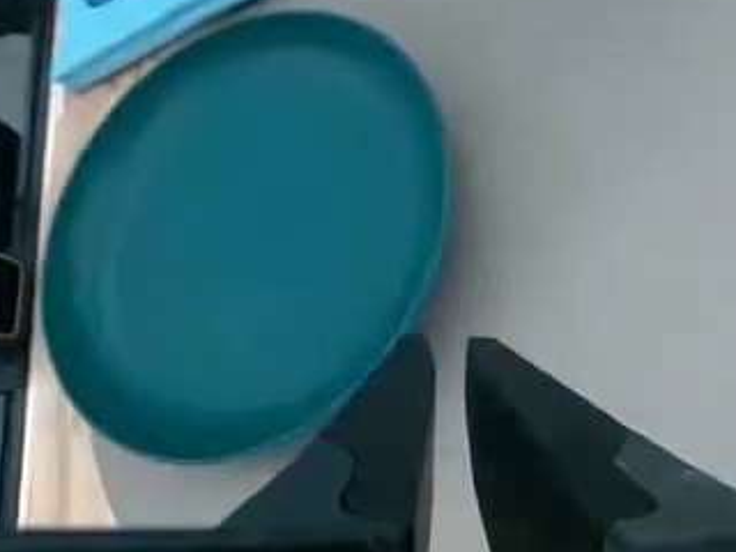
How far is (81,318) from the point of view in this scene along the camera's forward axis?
1.120 feet

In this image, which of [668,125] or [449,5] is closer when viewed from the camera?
[668,125]

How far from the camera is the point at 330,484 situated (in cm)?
6.4

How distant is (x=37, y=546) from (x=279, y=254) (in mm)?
288

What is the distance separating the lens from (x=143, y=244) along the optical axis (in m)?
0.35

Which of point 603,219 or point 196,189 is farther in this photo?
point 196,189

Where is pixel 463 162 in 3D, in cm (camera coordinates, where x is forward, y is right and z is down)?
(30.6, 3.9, -4.7)

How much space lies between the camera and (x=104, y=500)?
0.33 meters

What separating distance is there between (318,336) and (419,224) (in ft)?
0.20

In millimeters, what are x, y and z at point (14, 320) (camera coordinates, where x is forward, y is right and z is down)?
(369, -174, 22)

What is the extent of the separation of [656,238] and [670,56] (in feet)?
0.24

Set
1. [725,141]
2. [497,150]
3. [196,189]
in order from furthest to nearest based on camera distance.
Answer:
[196,189]
[497,150]
[725,141]

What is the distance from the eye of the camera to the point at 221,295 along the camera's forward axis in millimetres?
326

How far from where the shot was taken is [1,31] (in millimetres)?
1983

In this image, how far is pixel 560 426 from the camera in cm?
7.6

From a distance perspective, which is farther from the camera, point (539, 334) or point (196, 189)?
point (196, 189)

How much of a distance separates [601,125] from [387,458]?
24.5 centimetres

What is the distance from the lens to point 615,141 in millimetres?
280

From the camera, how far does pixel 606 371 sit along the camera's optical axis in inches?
10.12

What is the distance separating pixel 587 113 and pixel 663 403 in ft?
0.37

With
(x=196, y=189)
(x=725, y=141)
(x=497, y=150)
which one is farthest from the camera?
(x=196, y=189)

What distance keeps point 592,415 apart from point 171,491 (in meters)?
0.27

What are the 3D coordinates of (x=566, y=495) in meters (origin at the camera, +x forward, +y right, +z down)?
(0.065, 0.017, 0.019)
